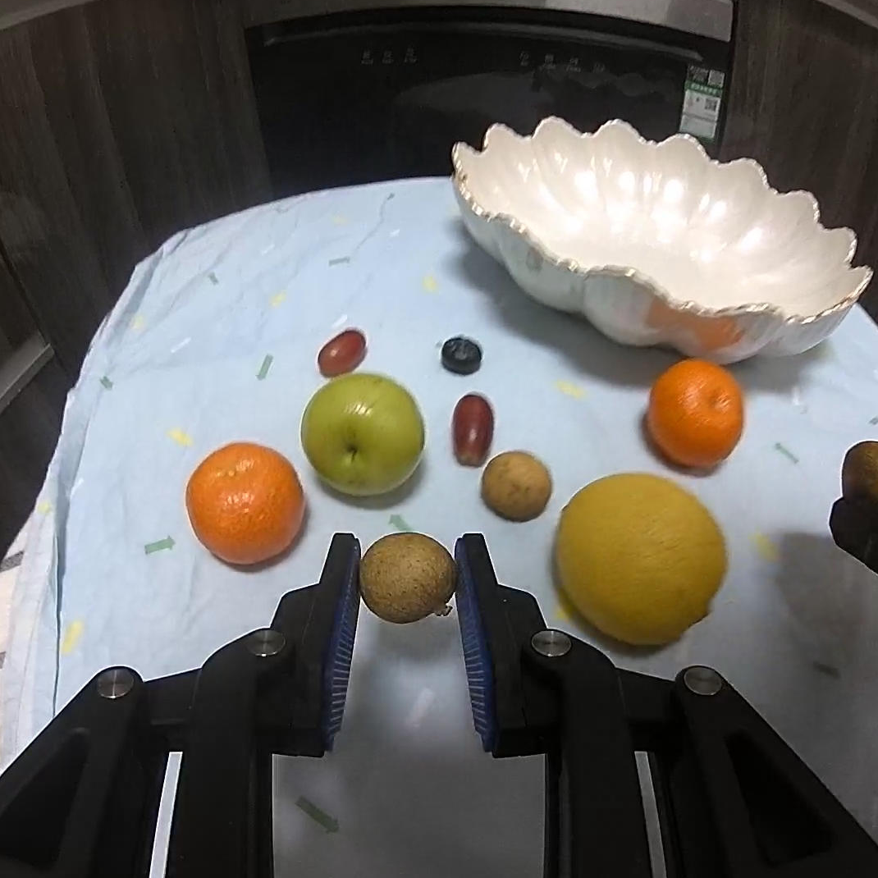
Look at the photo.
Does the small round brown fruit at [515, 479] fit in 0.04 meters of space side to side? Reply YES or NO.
YES
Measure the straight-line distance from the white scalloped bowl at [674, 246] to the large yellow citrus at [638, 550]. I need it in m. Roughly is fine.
about 0.30 meters
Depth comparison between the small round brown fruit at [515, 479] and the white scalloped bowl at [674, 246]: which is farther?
the white scalloped bowl
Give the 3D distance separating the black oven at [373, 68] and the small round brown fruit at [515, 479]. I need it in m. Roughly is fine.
about 0.55 meters
